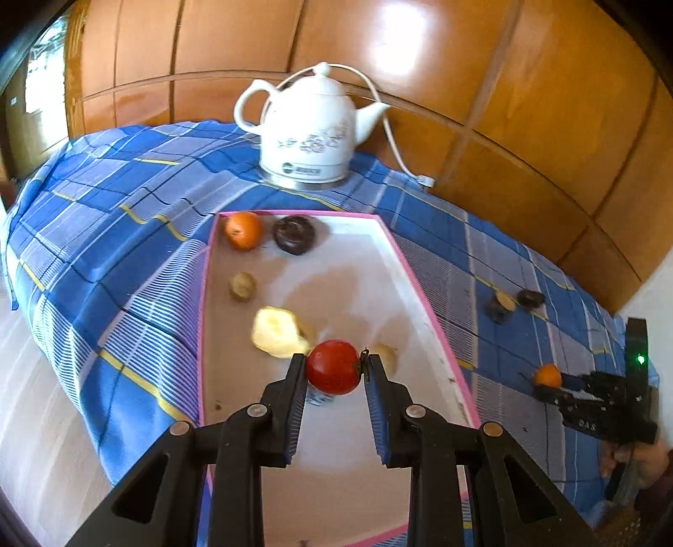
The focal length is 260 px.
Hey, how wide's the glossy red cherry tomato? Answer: 2.3 cm
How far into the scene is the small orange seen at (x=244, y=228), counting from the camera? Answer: 23.5 cm
